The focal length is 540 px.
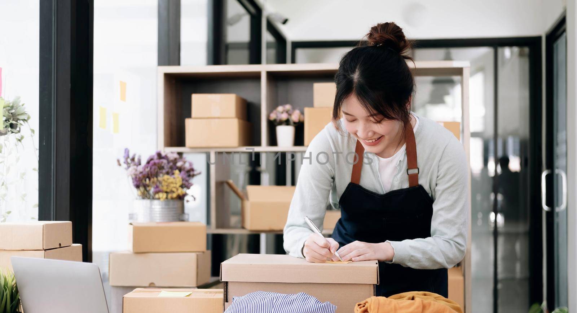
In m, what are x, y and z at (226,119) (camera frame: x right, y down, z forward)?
(-0.32, -0.19, 2.76)

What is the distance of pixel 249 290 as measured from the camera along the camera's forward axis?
1140 millimetres

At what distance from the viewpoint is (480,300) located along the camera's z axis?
13.5 feet

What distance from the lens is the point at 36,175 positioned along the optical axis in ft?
6.12

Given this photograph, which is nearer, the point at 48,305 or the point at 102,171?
the point at 48,305

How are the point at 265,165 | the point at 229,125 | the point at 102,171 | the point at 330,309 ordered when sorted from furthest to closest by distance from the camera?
the point at 265,165, the point at 229,125, the point at 102,171, the point at 330,309

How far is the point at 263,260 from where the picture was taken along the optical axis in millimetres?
1178

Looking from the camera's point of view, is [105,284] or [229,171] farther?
[229,171]

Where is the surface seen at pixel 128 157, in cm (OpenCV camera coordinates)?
(-69, 0, 231)

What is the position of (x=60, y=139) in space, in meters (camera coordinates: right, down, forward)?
(-0.84, -0.06, 1.99)

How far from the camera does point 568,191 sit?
3.36 metres

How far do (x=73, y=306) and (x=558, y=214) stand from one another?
356 centimetres

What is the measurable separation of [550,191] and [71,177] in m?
3.36

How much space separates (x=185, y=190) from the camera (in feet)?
8.63

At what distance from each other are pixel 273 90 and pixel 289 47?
1.69 metres

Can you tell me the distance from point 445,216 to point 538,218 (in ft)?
9.97

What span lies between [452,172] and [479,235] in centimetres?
297

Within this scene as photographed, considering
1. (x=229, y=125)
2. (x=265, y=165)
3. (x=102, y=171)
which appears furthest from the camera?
(x=265, y=165)

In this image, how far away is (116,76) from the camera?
7.95ft

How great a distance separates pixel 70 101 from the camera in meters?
2.00

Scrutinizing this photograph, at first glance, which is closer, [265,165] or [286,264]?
[286,264]

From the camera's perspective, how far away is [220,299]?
3.89 feet

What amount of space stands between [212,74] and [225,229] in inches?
33.4
